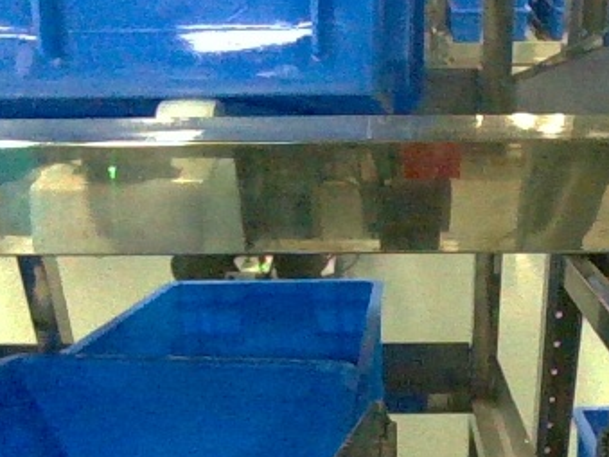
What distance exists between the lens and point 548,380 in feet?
3.116

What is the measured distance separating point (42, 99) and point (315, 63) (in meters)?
0.106

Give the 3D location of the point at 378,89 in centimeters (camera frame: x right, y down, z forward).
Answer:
(2.9, -5.3, 28.0)

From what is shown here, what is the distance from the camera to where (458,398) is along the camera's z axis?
95.0 cm

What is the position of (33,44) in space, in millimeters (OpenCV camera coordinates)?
(-101, -69, 293)

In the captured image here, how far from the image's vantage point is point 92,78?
29.2 cm

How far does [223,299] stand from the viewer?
3.488ft

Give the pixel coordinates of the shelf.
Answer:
(353,188)

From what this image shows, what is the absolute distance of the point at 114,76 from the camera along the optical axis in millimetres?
292

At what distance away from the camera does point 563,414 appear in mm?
951

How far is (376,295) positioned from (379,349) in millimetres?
102

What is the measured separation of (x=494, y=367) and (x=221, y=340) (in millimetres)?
395

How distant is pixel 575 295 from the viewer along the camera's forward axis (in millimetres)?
817

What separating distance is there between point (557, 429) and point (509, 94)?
1.514 feet

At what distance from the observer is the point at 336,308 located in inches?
41.20
